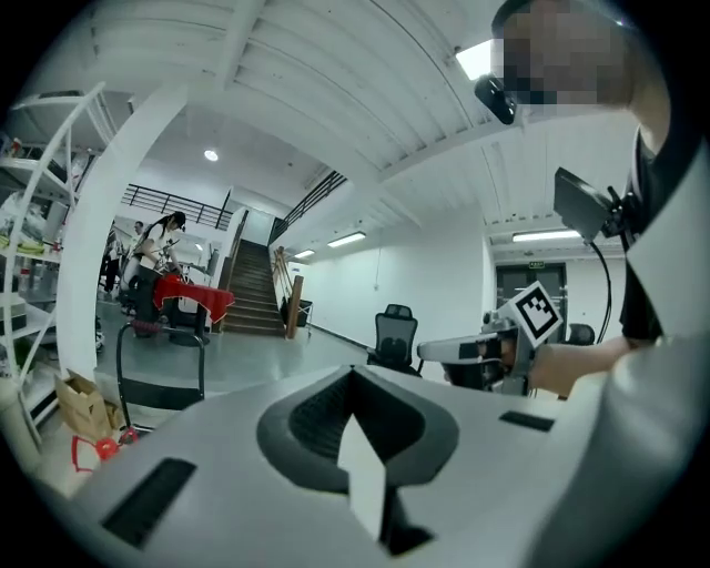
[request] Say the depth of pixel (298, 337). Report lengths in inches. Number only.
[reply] 127.8
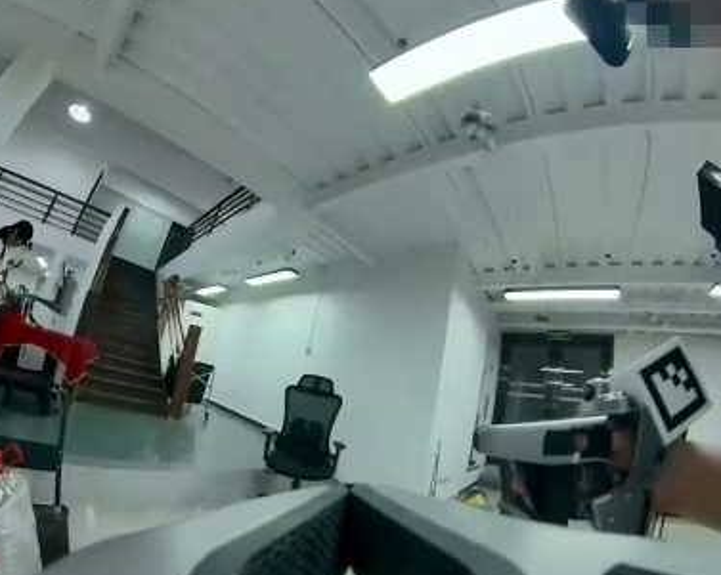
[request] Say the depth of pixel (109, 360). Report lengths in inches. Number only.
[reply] 122.6
